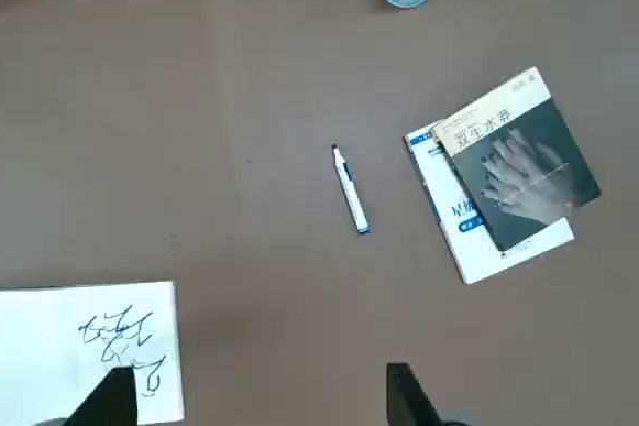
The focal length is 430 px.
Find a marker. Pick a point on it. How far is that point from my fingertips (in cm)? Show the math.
Where the fingertips would meet: pixel (265, 367), depth ≈ 15.6 cm
Marker: pixel (351, 190), depth ≈ 61.8 cm
Forward = object depth - fingertip depth = 61.8 - 15.6 = 46.2 cm
Right of the fingertips ≈ 10.0 cm
Down from the fingertips ≈ -9.3 cm
Straight-line distance = √(forward² + right² + down²) = √(46.2² + 10.0² + (-9.3)²) = 48.2 cm
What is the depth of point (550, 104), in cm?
59.4
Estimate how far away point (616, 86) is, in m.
0.623
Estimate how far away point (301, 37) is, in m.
0.616
